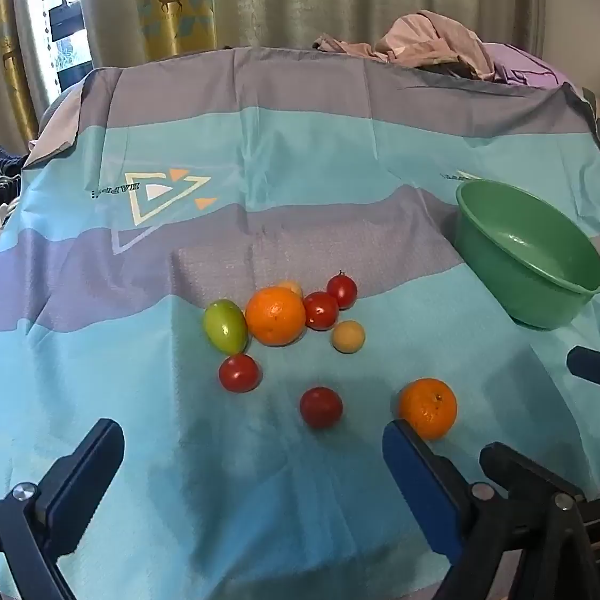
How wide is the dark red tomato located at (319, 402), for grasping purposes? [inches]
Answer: Looks like 1.1 in.
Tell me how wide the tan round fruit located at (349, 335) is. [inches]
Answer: Around 1.0 in across.
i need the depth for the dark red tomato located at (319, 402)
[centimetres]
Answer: About 20.3 cm from the camera.
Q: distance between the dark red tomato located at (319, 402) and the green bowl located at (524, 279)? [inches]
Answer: approx 8.3 in
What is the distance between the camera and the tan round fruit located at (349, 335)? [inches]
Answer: Maybe 9.5 in.
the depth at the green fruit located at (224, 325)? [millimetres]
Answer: Estimated at 241 mm.
